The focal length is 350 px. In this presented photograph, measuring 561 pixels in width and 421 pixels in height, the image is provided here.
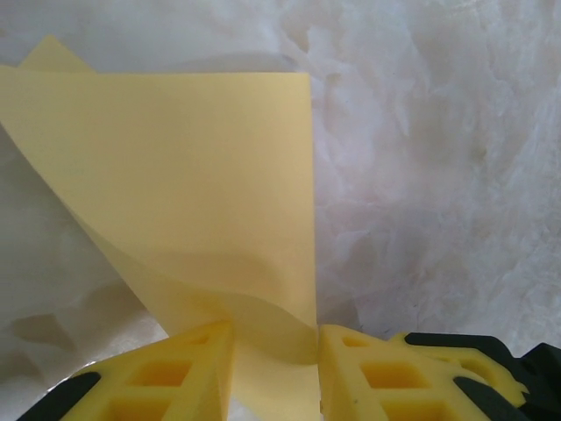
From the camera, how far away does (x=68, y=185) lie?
0.082 meters

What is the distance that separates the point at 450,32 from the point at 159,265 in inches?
6.92

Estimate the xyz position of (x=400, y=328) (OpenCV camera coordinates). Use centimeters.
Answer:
(6.8, 6.3, 18.7)

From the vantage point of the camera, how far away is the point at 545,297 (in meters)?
0.341

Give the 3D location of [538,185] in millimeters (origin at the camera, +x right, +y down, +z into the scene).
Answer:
(215, -23, 278)

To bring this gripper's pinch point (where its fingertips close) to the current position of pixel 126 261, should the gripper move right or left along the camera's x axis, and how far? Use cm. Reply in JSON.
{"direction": "left", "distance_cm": 4.0}

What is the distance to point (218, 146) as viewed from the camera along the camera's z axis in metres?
0.096

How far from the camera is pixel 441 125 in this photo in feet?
0.586

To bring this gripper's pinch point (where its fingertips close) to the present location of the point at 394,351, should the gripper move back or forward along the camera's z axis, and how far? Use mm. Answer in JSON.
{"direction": "back", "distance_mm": 20}

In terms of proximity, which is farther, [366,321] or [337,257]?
[366,321]

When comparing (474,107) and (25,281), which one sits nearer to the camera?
(25,281)

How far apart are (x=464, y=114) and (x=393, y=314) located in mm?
117

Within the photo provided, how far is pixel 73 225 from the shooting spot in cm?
8.6

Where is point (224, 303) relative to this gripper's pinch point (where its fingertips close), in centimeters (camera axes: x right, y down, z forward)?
(-1.5, -0.9, 0.5)

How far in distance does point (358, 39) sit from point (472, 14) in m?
0.091

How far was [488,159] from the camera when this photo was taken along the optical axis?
0.712 feet

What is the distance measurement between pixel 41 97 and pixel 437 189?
17.9 centimetres

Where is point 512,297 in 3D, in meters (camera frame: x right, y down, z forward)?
(0.198, 0.070, 0.284)

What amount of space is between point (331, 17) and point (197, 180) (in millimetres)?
80

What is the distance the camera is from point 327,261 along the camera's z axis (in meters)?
0.144

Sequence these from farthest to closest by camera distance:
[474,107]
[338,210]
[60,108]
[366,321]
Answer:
[474,107]
[366,321]
[338,210]
[60,108]

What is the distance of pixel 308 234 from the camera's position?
120mm

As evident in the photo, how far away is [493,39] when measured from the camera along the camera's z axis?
19.7 cm

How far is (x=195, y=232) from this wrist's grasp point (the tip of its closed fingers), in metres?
0.037

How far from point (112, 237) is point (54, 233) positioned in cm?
1.3

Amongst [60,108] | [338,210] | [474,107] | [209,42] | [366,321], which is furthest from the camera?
[474,107]

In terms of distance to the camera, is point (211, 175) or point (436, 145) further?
point (436, 145)
